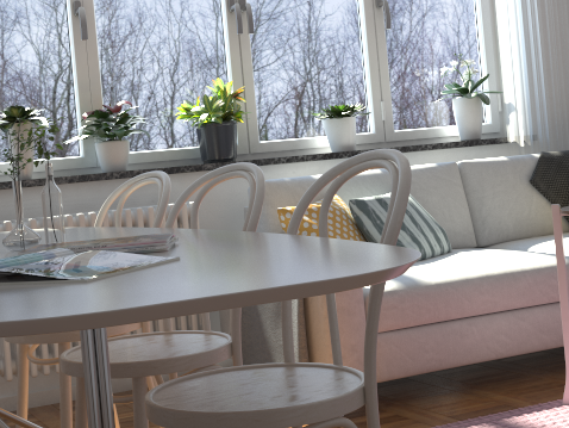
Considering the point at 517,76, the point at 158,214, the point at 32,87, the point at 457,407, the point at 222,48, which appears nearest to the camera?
the point at 158,214

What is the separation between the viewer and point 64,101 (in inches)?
183

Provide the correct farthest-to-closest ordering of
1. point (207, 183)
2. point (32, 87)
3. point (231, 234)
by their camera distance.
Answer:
point (32, 87) → point (207, 183) → point (231, 234)

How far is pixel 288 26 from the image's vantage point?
516 cm

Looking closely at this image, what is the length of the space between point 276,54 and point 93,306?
4075 millimetres

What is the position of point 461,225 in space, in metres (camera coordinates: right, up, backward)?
(0.79, -0.05, -4.81)

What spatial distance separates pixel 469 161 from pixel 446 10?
1.04 metres

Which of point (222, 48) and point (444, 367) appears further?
point (222, 48)

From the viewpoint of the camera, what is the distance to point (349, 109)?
16.4 ft

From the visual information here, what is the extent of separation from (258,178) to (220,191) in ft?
7.45

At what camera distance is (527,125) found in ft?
17.7

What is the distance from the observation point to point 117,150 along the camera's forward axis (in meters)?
4.52

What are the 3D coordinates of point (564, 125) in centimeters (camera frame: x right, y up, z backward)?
(144, 46, -552)

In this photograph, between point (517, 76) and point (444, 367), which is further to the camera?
point (517, 76)

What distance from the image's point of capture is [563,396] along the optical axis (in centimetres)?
365

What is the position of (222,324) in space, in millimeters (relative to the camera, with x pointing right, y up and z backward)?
(-268, -470, -4511)

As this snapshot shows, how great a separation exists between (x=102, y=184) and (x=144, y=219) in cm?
27

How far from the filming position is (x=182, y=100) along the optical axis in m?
4.91

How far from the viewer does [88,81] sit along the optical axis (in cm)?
467

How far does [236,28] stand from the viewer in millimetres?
4991

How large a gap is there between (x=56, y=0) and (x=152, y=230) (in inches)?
93.6

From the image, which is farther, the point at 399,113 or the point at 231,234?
the point at 399,113

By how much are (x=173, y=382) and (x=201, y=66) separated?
312cm
